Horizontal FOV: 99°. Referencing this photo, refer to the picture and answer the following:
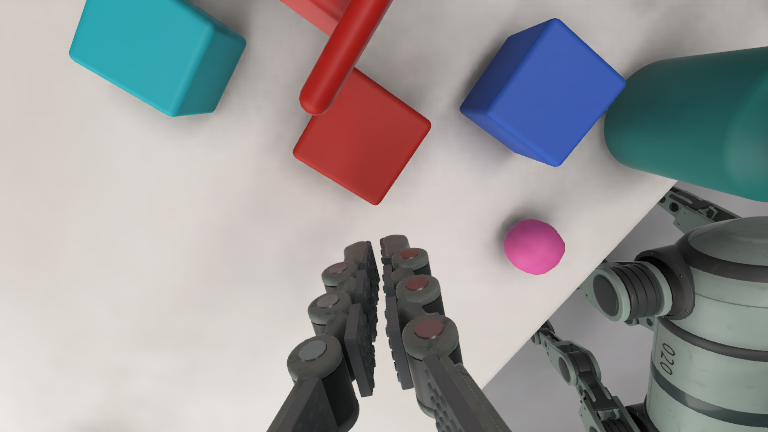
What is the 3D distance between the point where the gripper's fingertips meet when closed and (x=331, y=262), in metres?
0.137

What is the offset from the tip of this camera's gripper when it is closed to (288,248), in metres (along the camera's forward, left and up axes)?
(0.123, 0.076, 0.000)

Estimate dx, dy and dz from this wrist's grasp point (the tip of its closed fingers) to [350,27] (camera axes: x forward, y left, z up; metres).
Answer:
(-0.050, 0.008, 0.082)

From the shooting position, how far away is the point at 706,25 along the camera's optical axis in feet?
0.768

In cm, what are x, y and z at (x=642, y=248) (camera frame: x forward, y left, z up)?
(120.9, -94.7, -11.9)

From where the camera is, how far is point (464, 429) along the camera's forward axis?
0.200ft

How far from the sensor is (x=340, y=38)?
98 mm

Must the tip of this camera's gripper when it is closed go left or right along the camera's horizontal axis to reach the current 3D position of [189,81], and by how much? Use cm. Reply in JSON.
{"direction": "left", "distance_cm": 10.2}

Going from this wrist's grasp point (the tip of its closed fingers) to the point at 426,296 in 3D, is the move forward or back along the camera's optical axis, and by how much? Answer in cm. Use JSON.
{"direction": "back", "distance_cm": 4.3}

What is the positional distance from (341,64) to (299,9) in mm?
70

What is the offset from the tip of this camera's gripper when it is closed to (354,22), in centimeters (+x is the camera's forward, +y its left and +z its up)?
(-5.1, 0.7, 8.3)

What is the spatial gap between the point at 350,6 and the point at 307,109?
0.105 ft

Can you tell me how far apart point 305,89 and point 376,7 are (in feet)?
0.104

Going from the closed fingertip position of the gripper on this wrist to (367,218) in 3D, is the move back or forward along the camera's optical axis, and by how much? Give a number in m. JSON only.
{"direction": "forward", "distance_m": 0.119}

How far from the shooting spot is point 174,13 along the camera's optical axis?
0.163 metres

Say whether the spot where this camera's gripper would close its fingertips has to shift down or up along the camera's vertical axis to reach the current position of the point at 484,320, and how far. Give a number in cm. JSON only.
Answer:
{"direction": "down", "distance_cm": 7.1}

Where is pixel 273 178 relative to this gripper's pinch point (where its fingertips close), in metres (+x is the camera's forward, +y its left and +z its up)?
(0.103, 0.082, 0.055)

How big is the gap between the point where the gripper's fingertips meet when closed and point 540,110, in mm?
132

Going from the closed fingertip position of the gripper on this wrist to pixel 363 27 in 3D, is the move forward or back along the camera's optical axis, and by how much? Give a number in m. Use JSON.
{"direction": "back", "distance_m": 0.050}

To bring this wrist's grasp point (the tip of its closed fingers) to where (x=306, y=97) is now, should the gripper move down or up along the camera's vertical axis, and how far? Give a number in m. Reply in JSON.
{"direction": "up", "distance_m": 0.064}
